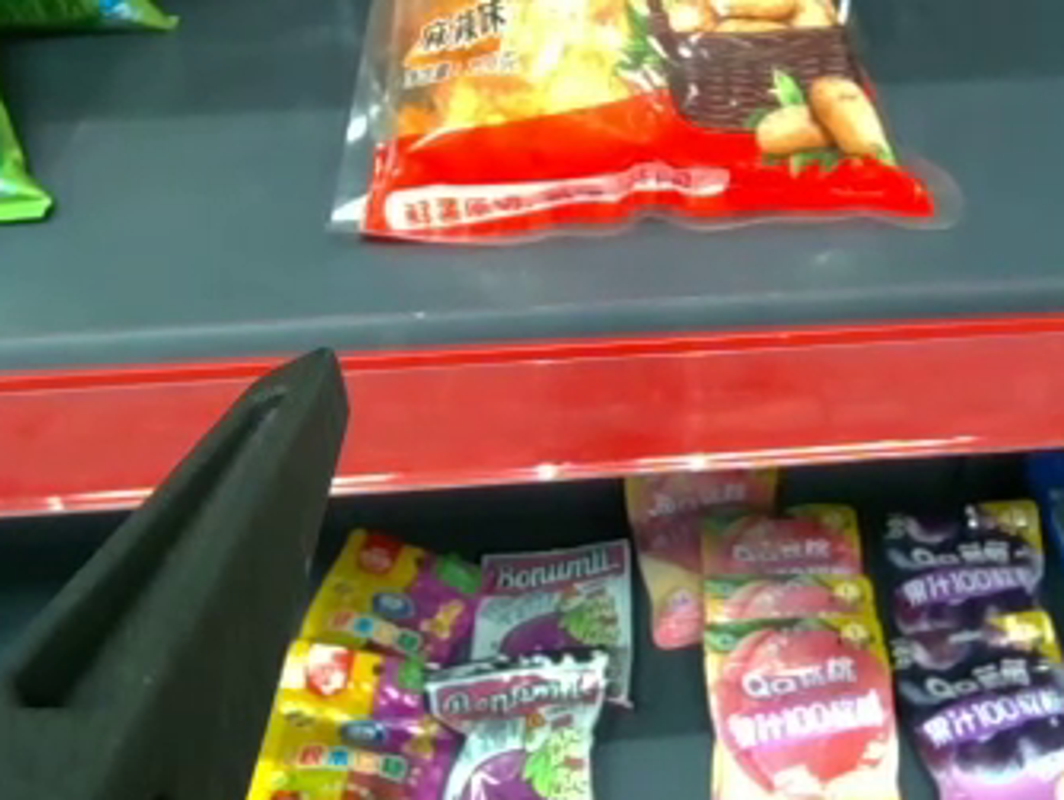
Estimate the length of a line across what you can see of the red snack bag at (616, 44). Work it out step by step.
Physical size ≈ 15.2 cm
Edges: (367, 44), (848, 44)
Size in pixels = 848 − 367 = 481 px
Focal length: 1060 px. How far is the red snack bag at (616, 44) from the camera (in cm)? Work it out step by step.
Distance from the camera = focal length × physical size ÷ size in pixels = 1060 × 15.2 ÷ 481 = 33.5 cm
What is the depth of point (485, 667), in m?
0.663
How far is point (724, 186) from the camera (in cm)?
32.8
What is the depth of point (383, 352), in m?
0.291
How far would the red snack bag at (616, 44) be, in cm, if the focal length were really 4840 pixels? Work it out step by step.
Distance from the camera = focal length × physical size ÷ size in pixels = 4840 × 15.2 ÷ 481 = 152.9 cm
